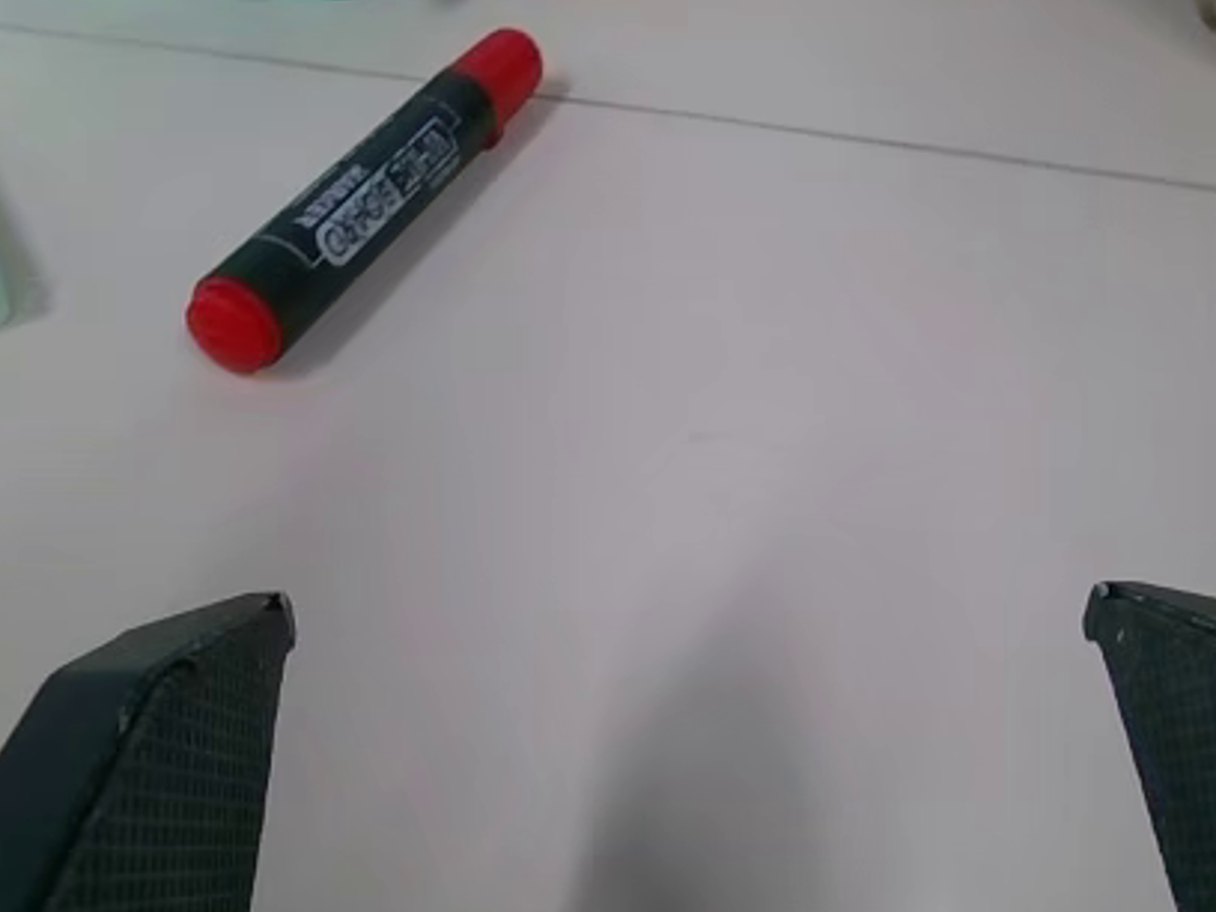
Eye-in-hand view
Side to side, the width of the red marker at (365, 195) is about 0.019 metres.
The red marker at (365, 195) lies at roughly 0.237 metres from the camera.
